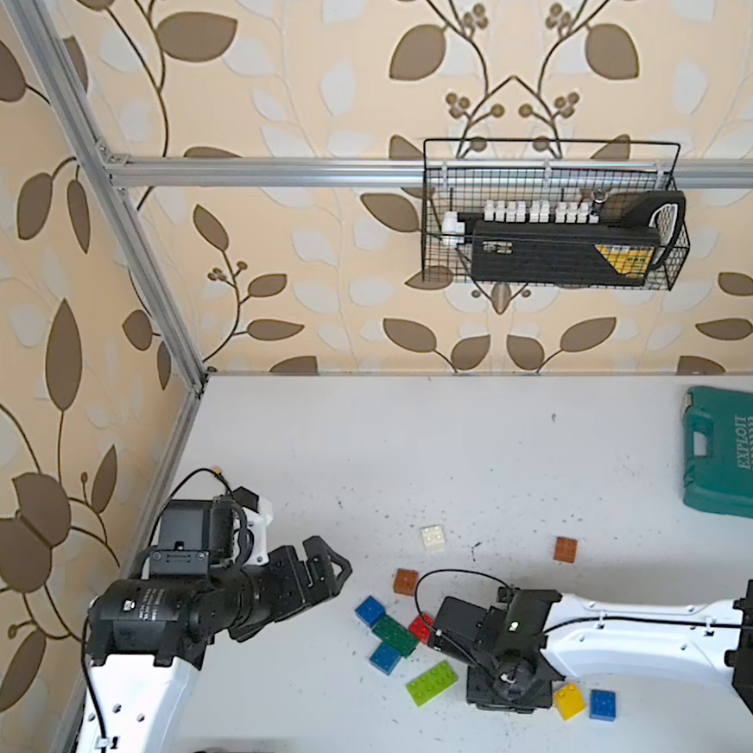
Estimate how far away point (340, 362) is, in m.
1.24
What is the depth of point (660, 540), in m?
1.01
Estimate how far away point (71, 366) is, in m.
0.91
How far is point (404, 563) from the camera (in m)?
0.98
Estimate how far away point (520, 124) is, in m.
0.89
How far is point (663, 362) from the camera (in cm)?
123.9
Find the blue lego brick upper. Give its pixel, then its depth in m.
(370, 610), 0.915 m
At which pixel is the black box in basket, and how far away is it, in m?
(632, 235), 0.841 m
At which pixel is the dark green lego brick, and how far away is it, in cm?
(396, 635), 89.7 cm
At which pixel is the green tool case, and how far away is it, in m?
(747, 452), 1.040 m
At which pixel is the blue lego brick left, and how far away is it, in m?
(384, 657), 0.867 m
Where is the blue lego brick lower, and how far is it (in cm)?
(604, 705), 83.2 cm
